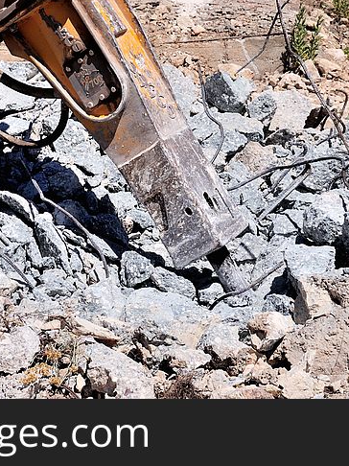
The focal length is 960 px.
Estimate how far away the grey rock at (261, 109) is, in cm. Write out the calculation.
Endpoints: (265, 90), (265, 123)
Actual size ≈ 20.1 cm
Size in pixels = 123 - 90 = 33 px
Depth = focal length · actual size / size in pixels = 960 · 20.1 / 33 = 584.7 cm
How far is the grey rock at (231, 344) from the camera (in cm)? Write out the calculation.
Endpoints: (211, 325), (242, 370)
Actual size ≈ 21.7 cm
Size in pixels = √((242 - 211)² + (370 - 325)²) = 55 px
Depth = focal length · actual size / size in pixels = 960 · 21.7 / 55 = 378.8 cm
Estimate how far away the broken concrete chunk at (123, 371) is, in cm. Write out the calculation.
Endpoints: (82, 356), (154, 388)
Actual size ≈ 29.0 cm
Size in pixels = √((154 - 82)² + (388 - 356)²) = 79 px
Depth = focal length · actual size / size in pixels = 960 · 29.0 / 79 = 352.4 cm
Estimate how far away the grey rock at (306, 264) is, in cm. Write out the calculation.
Endpoints: (284, 261), (335, 261)
Actual size ≈ 22.7 cm
Size in pixels = 335 - 284 = 51 px
Depth = focal length · actual size / size in pixels = 960 · 22.7 / 51 = 427.3 cm
